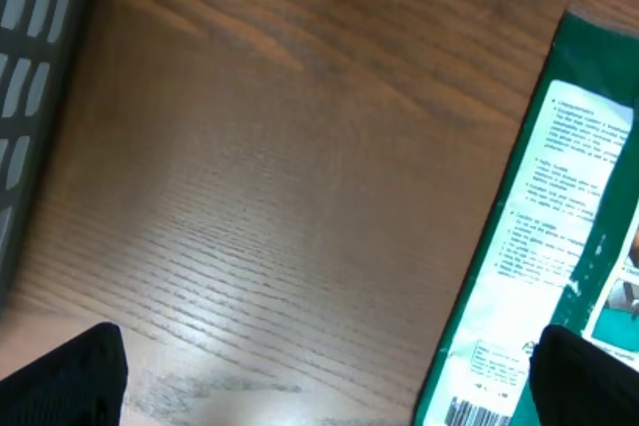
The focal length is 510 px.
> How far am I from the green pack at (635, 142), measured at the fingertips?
11 in
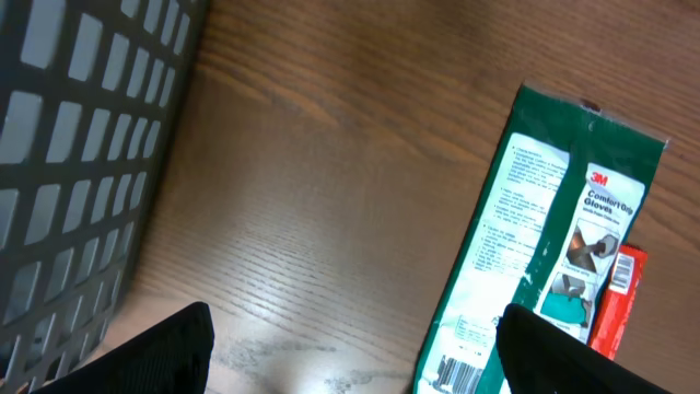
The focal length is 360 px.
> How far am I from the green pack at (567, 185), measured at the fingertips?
10 in
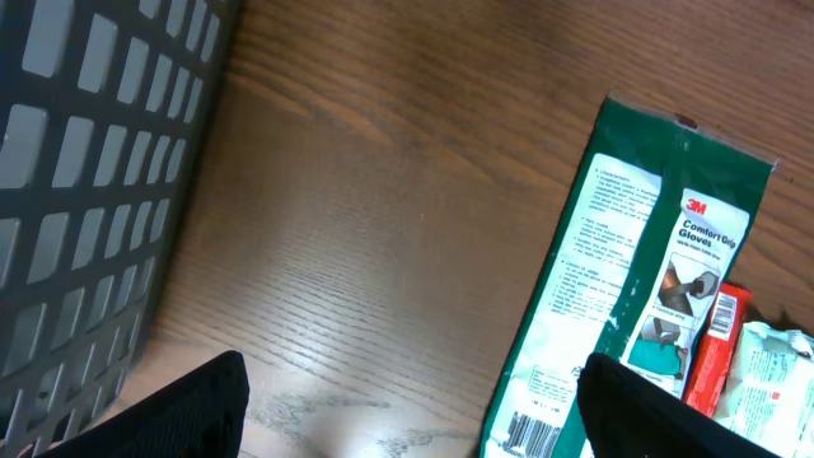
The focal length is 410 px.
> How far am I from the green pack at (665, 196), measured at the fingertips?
11 in
